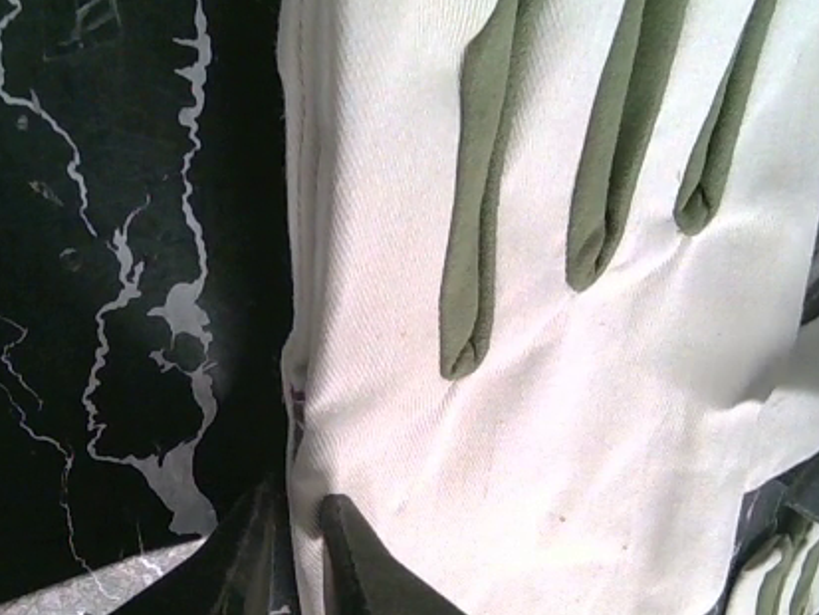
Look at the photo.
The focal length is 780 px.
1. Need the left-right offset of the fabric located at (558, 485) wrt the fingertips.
Right: 6.4cm
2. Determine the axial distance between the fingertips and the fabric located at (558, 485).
2.7cm
